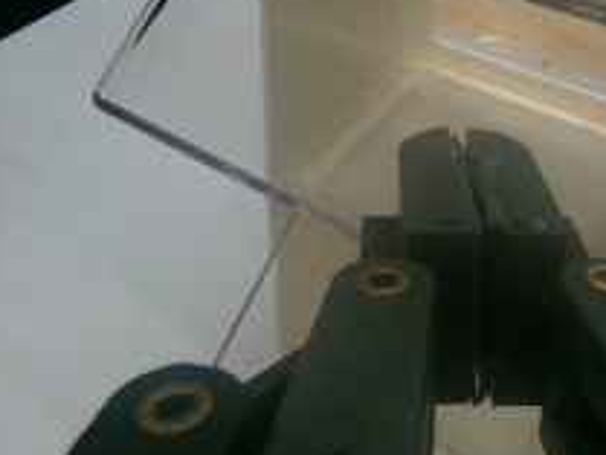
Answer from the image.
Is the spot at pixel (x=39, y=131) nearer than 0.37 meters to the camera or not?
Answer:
No
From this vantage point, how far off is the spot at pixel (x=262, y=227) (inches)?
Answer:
15.4
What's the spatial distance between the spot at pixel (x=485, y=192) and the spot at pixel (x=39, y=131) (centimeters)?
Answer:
44.1
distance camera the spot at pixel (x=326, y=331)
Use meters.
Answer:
0.070
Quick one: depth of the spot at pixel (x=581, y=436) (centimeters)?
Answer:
7.3
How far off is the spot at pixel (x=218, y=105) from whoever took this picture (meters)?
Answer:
0.458
